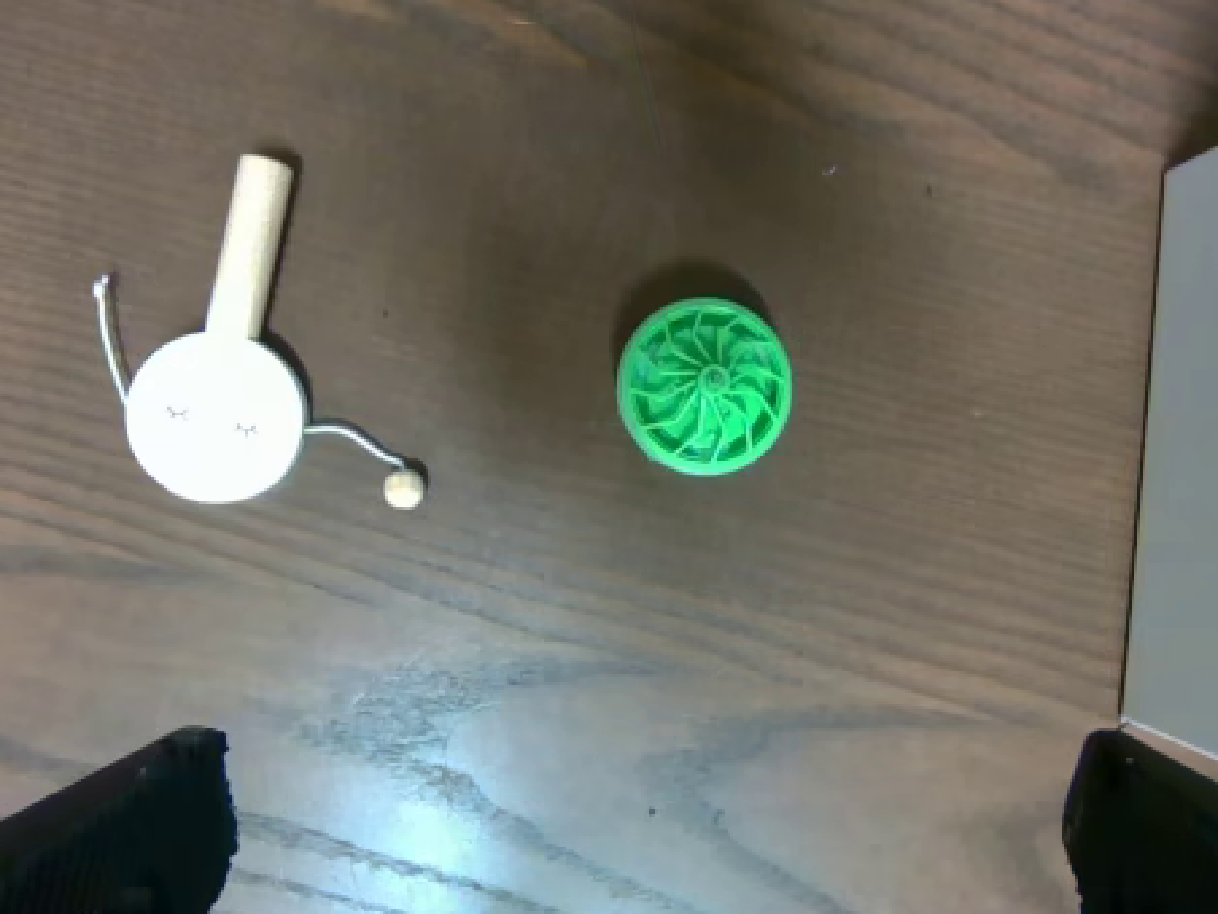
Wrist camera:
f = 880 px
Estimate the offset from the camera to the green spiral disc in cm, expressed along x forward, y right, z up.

(25.2, 1.9, 2.8)

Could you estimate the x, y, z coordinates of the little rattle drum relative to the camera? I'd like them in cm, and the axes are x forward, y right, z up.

(25.6, -12.4, 2.0)

